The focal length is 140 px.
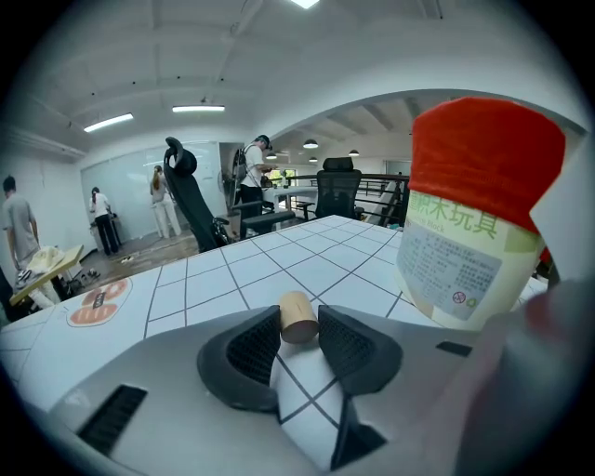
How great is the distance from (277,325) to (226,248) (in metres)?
0.212

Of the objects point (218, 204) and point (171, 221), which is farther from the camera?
point (218, 204)

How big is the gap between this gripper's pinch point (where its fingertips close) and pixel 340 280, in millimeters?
78

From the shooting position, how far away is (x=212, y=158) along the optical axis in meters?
3.592

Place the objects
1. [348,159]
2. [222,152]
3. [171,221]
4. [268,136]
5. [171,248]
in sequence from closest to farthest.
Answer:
[348,159] < [171,248] < [171,221] < [268,136] < [222,152]

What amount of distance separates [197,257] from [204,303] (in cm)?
13.2

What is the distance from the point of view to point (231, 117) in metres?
3.338

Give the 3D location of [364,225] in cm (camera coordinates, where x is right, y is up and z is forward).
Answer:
(19.0, 3.5, 37.9)

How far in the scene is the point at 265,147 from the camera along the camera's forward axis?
73.03 inches

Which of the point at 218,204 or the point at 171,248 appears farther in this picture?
the point at 218,204

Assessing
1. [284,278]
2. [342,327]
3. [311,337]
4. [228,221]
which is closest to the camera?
[342,327]

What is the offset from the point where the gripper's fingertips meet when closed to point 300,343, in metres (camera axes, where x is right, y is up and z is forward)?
(-0.006, -0.033, -0.012)

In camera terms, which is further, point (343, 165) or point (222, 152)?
point (222, 152)

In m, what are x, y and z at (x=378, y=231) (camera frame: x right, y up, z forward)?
(0.205, 0.014, 0.330)

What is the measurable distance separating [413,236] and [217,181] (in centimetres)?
497.2

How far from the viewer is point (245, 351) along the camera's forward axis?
0.065 metres

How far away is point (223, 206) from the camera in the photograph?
4.225 metres

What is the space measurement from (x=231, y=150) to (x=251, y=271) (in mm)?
5242

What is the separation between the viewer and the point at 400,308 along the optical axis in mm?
121

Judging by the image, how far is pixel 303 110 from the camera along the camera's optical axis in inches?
88.28

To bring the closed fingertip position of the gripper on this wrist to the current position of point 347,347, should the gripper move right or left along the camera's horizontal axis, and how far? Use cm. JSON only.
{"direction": "right", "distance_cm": 2.0}

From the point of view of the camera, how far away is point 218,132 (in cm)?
336.3

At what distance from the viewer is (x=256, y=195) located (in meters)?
2.096

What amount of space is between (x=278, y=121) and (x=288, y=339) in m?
4.083

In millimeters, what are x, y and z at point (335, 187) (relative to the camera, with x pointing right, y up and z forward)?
(403, 556, 1470)

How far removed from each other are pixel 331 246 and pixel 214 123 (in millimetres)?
5227

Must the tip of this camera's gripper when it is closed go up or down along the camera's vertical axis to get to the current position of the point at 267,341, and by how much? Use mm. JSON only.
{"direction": "down", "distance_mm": 23}
